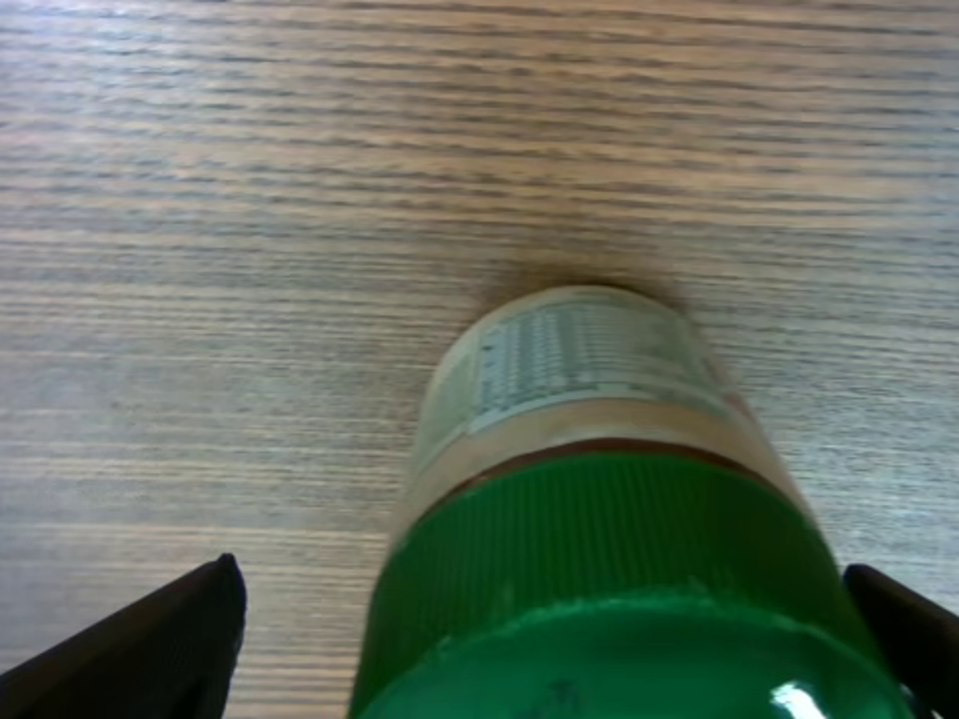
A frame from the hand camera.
<question>Need to align with the round container at (x=610, y=580): what's my horizontal and vertical correction?</question>
<answer>Right 0.008 m, then up 0.022 m.</answer>
